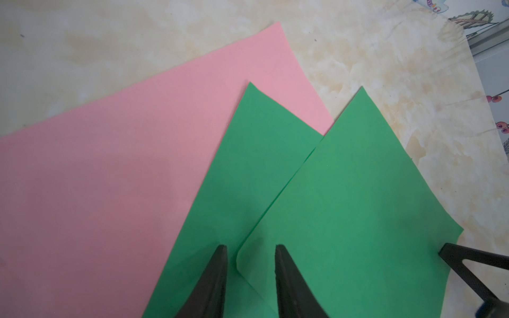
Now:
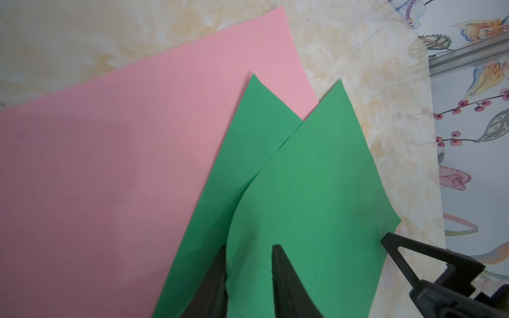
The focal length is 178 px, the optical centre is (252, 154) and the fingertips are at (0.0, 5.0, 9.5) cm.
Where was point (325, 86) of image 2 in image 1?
[343, 96]
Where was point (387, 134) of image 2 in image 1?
[425, 131]
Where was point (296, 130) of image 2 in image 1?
[317, 145]
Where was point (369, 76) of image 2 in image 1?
[392, 74]
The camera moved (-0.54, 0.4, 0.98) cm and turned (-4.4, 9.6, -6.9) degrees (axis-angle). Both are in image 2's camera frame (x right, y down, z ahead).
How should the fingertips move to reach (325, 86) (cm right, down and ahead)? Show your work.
Match in image 1: (343, 96)
Lens distortion: small
Without the rotation = (343, 96) rotated by (4.4, -9.6, 6.9) degrees = (316, 94)
Shift in x = 316 - 325 = -9 px, too small to triangulate
Depth: about 16.2 cm
Right of the camera: about 6.7 cm
Down from the camera: about -5.9 cm
Offset = (right, down, depth) - fingertips = (6.7, -5.9, 16.2) - (0.0, 5.0, 9.5) = (6.7, -10.9, 6.7) cm
Between the fingers? no
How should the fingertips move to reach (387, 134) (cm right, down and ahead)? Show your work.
Match in image 1: (425, 131)
Lens distortion: small
Without the rotation = (425, 131) rotated by (4.4, -9.6, 6.9) degrees = (378, 138)
Shift in x = 378 - 387 = -9 px, too small to triangulate
Depth: about 23.5 cm
Right of the camera = (x - centre x) * depth / focal length = (387 - 252) * 23.5 / 178 = 17.8 cm
Down from the camera = (y - centre y) * depth / focal length = (134 - 154) * 23.5 / 178 = -2.6 cm
Offset = (right, down, depth) - fingertips = (17.8, -2.6, 23.5) - (0.0, 5.0, 9.5) = (17.8, -7.6, 14.0) cm
Between the fingers? no
